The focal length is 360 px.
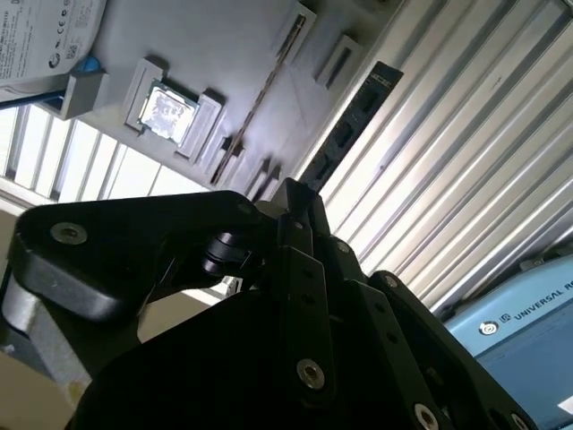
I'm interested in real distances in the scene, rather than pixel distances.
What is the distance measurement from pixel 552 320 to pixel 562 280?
0.150 ft

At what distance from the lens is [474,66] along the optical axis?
0.839 feet

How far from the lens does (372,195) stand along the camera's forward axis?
308 millimetres

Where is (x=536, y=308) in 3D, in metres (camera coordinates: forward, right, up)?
(0.318, 0.228, -0.086)

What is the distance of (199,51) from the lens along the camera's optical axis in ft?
0.826

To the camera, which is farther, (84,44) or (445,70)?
(445,70)

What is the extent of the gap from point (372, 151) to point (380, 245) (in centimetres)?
9.2

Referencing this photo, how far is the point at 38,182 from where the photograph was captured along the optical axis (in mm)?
317

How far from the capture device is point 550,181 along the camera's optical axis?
294 mm

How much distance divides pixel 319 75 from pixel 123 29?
142 mm

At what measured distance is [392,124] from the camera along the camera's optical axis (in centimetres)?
27.8

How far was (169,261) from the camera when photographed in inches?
3.60

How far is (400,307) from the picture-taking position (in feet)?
0.339

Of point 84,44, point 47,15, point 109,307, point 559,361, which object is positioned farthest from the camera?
point 559,361

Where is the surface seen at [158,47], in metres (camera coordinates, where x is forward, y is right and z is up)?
(0.252, -0.091, 0.119)
